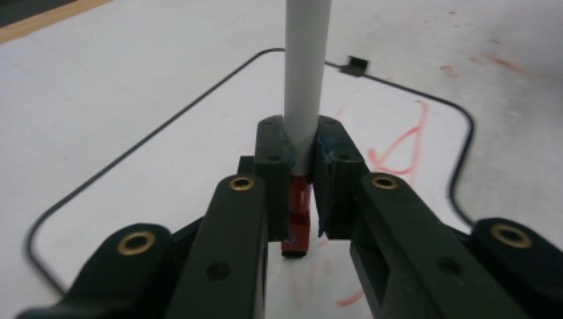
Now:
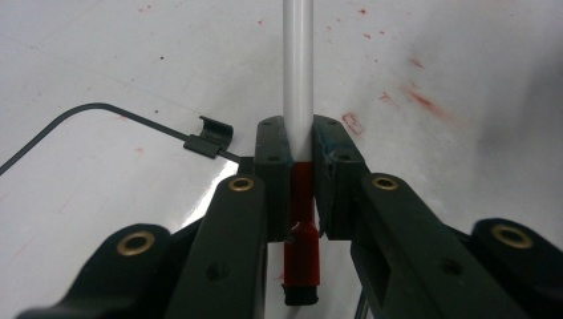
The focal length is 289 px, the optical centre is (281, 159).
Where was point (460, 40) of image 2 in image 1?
[533, 31]
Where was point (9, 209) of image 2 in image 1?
[240, 91]
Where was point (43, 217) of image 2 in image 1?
[259, 96]
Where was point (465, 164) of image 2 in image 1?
[537, 96]
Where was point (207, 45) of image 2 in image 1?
[340, 27]
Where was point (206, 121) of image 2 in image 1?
[351, 59]
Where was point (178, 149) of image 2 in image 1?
[334, 73]
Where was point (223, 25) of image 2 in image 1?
[349, 17]
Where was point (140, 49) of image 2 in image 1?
hidden
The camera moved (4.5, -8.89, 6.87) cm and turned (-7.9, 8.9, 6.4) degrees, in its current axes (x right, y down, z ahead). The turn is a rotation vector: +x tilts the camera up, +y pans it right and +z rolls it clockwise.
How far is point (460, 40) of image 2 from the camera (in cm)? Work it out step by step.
Same point in image 1: (533, 31)
Lens distortion: small
Without the rotation = (533, 31) rotated by (7.9, -8.9, -6.4) degrees = (461, -27)
Parallax in y = -27 - 40 = -67 px
Pixels from centre = -27 - 159 = -186 px
Depth = (focal length · move down - pixels from centre · move ahead) / parallax = (289 · (-8.89) - (-186) · 6.87) / (-67) = (-2569.21 - (-1277.82)) / (-67) = -1291.39 / (-67) = 19.3 cm
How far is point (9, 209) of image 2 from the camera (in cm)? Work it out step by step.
Same point in image 1: (240, 91)
Lens distortion: small
Without the rotation = (240, 91) rotated by (7.9, -8.9, -6.4) degrees = (180, 52)
Parallax in x = 180 - 9 = 171 px
Pixels from centre = 180 - 281 = -101 px
Depth = (focal length · move right - pixels from centre · move ahead) / parallax = (289 · 4.5 - (-101) · 6.87) / 171 = (1300.5 - (-693.87)) / 171 = 1994.37 / 171 = 11.7 cm
